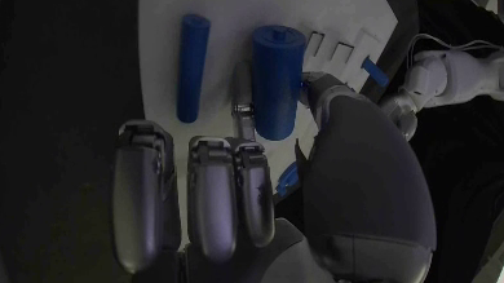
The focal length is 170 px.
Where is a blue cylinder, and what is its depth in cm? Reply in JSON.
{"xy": [194, 30], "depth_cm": 7.1}
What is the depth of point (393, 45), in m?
0.358
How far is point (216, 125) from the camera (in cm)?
13.8
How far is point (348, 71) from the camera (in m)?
0.238
